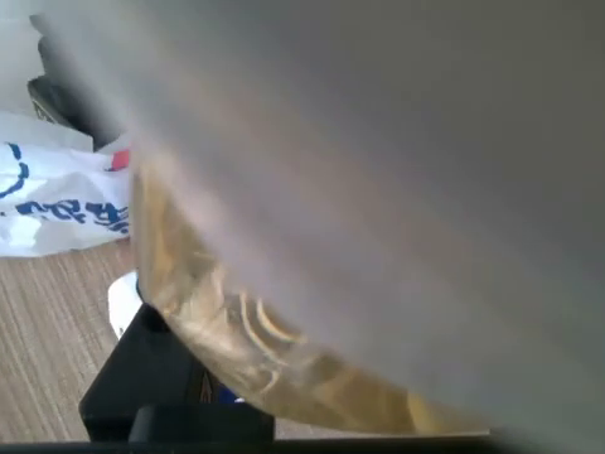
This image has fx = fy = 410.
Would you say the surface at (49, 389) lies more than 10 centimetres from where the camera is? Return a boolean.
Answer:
true
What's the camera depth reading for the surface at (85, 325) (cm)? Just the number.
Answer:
25.0
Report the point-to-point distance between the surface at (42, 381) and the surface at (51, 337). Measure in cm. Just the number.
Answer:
2.6
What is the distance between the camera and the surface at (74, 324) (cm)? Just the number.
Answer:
24.9
